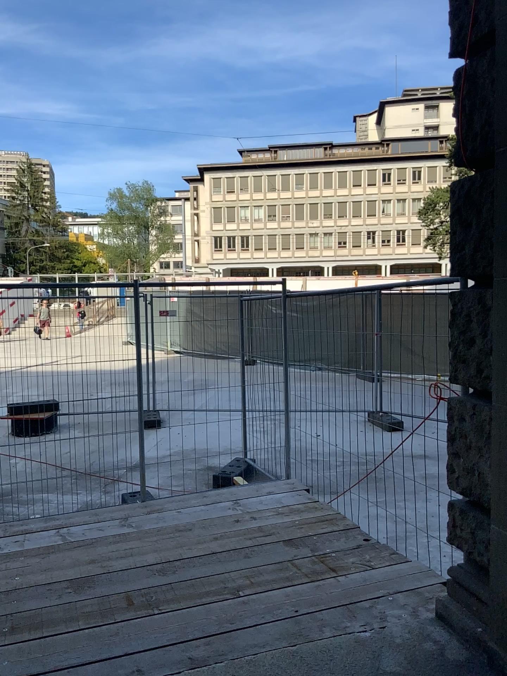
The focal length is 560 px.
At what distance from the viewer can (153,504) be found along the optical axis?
4395 mm

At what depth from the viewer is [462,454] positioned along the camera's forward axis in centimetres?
261

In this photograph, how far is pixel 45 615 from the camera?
2852 mm

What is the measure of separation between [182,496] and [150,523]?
0.65m

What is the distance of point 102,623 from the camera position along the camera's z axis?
277cm

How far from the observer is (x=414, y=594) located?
3.00m

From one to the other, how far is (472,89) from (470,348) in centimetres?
116

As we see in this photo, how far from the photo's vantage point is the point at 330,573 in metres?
3.26

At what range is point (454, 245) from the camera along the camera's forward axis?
2.63 m

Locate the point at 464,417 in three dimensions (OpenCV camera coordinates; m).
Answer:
(0.98, 0.40, 2.59)

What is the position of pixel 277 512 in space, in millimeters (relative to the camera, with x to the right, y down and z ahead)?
(184, 1346, 4160)

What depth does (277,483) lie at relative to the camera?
4973 mm

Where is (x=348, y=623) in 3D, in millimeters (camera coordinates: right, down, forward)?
(472, 1436, 2756)

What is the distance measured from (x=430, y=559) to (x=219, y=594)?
1.96m

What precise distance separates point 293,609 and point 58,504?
7.26ft

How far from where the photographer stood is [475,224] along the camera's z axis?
251 cm

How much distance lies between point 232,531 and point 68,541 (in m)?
1.09
